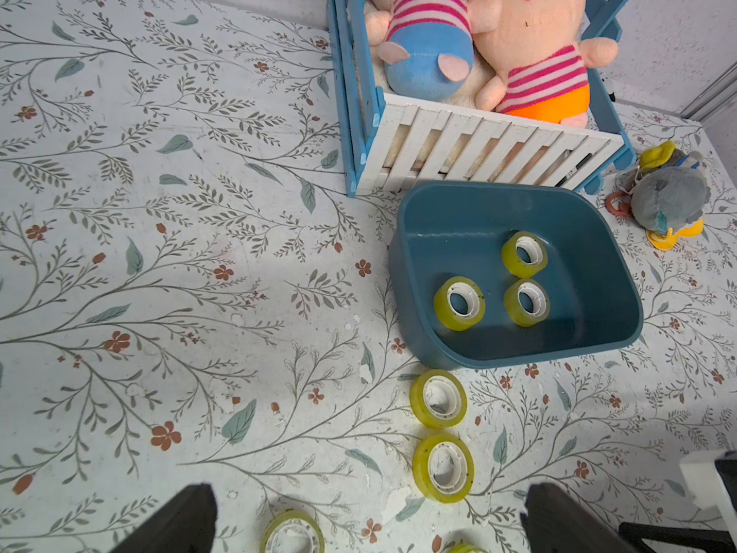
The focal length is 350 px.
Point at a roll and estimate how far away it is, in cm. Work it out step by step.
Location: (460, 286)
Endpoints: (441, 286), (477, 322)
Apparent size = sqrt((477 - 441)^2 + (322 - 286)^2) = 51 px
Actual size: about 4.8 cm
Depth = focal length * actual size / apparent size = 350 * 4.8 / 51 = 32.9 cm
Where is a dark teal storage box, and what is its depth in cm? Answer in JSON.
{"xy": [457, 220], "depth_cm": 37.6}
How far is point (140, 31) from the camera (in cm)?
36.2
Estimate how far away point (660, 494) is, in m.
0.353
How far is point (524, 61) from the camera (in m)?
0.355
